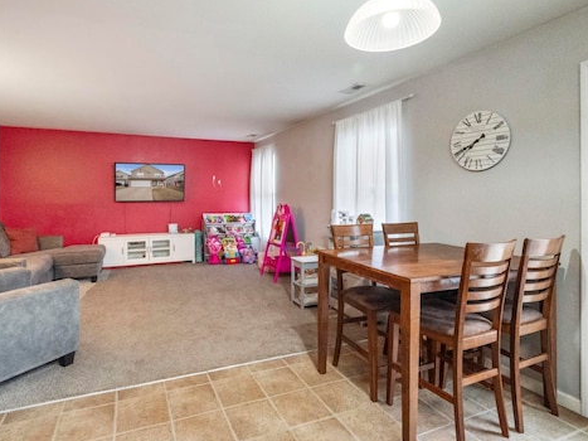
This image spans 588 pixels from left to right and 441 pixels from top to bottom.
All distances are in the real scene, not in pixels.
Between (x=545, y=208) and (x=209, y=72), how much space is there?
2.76 meters

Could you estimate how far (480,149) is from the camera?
2616mm

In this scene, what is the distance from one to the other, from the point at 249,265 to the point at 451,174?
3826 mm

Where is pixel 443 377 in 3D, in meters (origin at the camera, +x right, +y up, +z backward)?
(0.94, -1.01, -2.25)

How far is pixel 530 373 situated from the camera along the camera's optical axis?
92.6 inches

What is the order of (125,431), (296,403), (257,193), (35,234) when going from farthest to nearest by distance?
1. (257,193)
2. (35,234)
3. (296,403)
4. (125,431)

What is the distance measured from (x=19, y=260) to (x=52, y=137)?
321cm

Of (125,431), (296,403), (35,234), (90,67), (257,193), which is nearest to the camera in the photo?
(125,431)

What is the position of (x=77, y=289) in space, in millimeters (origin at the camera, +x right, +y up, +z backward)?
(-1586, -499, -2202)

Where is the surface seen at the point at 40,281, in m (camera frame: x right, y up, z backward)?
(-2.98, -0.71, -3.49)

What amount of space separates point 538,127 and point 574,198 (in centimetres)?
50

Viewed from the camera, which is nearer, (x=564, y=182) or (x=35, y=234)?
(x=564, y=182)

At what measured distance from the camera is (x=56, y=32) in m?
2.05

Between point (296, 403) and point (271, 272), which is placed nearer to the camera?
point (296, 403)

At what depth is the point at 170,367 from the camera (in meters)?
2.28

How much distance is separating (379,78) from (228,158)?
395cm

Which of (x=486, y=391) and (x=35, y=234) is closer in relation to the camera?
(x=486, y=391)

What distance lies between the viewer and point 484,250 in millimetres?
1613

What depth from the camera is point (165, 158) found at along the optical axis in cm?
590

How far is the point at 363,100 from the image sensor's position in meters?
3.79

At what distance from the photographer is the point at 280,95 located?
11.9 ft

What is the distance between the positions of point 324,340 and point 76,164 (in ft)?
17.1

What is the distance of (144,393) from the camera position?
6.43ft
